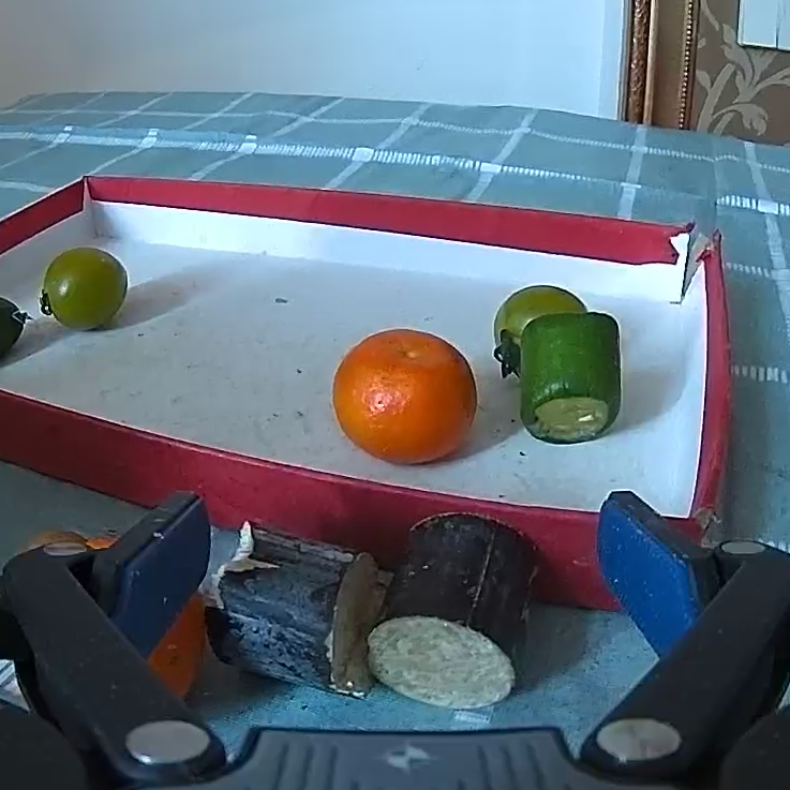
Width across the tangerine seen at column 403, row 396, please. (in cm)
4.3 cm
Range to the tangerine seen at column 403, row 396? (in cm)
23.2 cm
